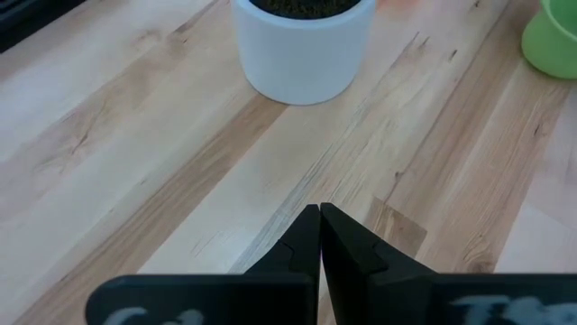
> What is the lateral distance, with direction, from the gripper tips to the white pot at 302,45?
Lining my fingers up with the white pot at 302,45 takes a sideways move of 0.4 cm to the left.
> in gripper frame, up/down to the white pot at 302,45?
The up/down offset of the white pot at 302,45 from the tool axis, in the gripper's own frame, is 6.3 cm up.
